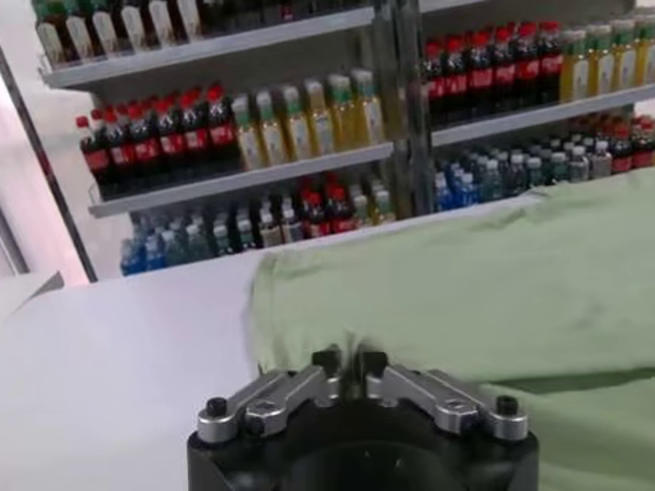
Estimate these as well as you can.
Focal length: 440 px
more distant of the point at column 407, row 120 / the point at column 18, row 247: the point at column 18, row 247
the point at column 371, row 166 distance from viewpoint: 5.0 ft
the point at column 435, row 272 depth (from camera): 1.3 ft
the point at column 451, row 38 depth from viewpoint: 4.1 ft
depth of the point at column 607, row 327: 1.0 ft
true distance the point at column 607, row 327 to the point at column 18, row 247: 7.6 ft
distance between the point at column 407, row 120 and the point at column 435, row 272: 2.9 ft
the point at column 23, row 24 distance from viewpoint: 4.3 ft
